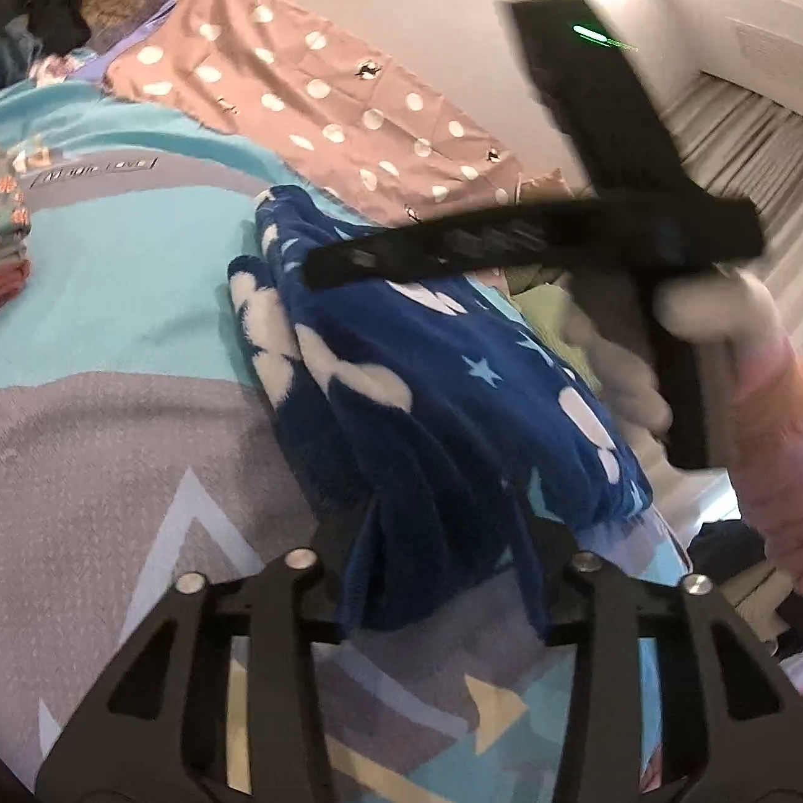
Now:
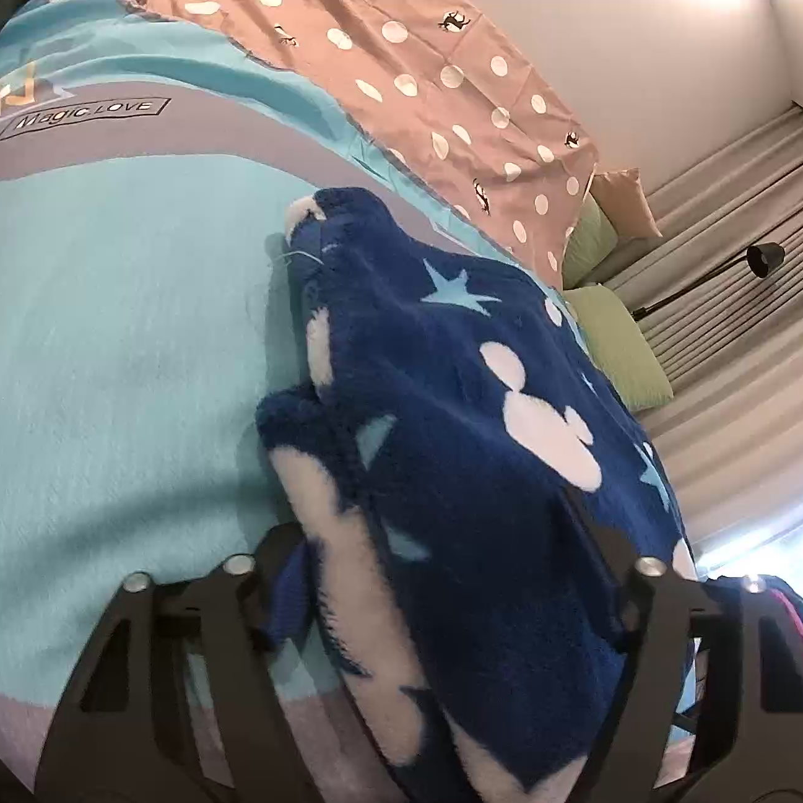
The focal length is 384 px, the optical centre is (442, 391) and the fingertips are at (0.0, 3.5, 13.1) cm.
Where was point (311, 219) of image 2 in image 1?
[267, 200]
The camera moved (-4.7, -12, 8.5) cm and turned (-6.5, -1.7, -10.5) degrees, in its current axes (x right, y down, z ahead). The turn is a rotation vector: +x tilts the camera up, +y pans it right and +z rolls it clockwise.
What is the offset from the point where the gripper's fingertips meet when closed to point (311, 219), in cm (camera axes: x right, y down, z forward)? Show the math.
In image 1: (267, 200)
Lens distortion: too large to triangulate
Estimated depth ≈ 15.3 cm
Right of the camera ≈ -5.9 cm
Down from the camera ≈ -7.7 cm
From the fingertips = (right, down, depth) − fingertips = (-5.9, -7.7, 15.3) − (0.0, 3.5, 13.1) = (-5.9, -11.2, 2.2) cm
Between the fingers? no
